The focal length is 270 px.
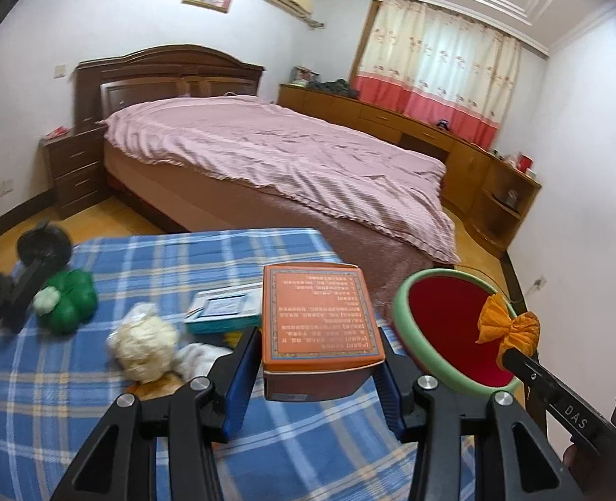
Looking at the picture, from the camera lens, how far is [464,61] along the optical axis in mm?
2117

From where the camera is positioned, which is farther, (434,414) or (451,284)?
(451,284)

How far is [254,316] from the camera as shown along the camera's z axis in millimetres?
231

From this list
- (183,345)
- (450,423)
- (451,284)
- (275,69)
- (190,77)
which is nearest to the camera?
(450,423)

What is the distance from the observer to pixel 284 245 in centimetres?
42.1

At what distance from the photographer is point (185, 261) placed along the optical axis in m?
0.341

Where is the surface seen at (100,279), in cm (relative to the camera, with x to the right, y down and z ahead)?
(-27.7, 3.3, 27.2)

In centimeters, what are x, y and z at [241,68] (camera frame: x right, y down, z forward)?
(-71.4, -191.9, 224.9)

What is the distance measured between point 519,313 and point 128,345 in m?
1.895

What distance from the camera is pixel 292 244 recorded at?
42.8 centimetres

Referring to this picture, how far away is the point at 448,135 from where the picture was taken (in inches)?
94.95

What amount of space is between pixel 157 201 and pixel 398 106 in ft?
9.207

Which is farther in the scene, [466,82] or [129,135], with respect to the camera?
[466,82]

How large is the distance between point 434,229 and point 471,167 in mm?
2202

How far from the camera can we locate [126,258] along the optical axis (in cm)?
31.5

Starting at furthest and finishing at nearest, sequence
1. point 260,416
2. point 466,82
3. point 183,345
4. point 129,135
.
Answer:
1. point 466,82
2. point 129,135
3. point 183,345
4. point 260,416

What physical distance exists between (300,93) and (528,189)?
2.803m

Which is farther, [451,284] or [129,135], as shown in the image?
[129,135]

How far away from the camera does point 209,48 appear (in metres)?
1.770

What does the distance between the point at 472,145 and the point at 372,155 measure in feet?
5.550

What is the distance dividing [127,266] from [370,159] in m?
1.233

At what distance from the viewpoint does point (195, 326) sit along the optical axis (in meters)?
0.243

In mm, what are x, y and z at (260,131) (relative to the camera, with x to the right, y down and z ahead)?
(-274, -686, 1413)
